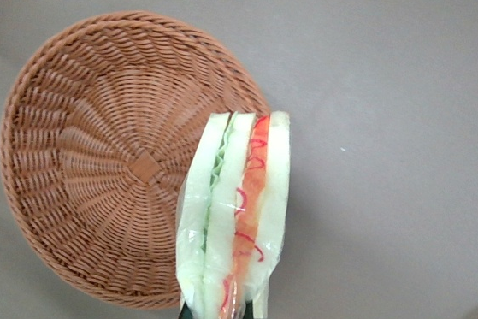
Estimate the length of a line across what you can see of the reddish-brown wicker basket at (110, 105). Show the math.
Real size ≈ 28.6 cm
Opposite edges: (57, 274), (177, 20)
Size in pixels = sqrt((177 - 57)^2 + (274 - 20)^2) = 281 px
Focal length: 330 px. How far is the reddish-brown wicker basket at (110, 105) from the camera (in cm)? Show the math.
Depth = focal length * real size / size in pixels = 330 * 28.6 / 281 = 33.6 cm
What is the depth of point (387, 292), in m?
0.37
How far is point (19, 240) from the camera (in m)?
0.42
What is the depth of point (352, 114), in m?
0.34
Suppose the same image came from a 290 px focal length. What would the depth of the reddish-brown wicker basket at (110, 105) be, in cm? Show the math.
Depth = focal length * real size / size in pixels = 290 * 28.6 / 281 = 29.5 cm
